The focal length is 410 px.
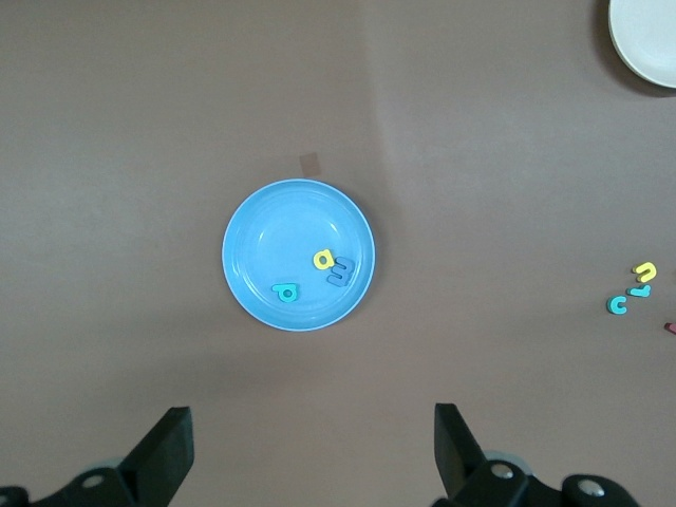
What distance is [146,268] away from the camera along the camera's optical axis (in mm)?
560

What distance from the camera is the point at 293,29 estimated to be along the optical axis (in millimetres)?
532

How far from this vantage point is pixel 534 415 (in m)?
0.571

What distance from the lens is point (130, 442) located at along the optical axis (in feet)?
1.907

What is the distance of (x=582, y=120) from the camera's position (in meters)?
0.536

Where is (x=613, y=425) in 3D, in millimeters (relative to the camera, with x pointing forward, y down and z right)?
(571, 235, 382)

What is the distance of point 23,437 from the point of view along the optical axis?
58.2cm

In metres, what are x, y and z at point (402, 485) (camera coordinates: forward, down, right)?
(0.582, 0.325, 0.088)

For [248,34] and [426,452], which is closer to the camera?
[248,34]

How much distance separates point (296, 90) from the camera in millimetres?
538

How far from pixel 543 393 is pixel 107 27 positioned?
769 mm

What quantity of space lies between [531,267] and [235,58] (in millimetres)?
484

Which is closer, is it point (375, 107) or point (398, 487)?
point (375, 107)

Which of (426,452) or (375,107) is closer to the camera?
(375,107)

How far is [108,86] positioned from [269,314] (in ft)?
1.223

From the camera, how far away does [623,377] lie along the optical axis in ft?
1.851

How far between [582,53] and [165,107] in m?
0.554

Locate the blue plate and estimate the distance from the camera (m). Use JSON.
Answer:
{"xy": [265, 237], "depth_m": 0.549}
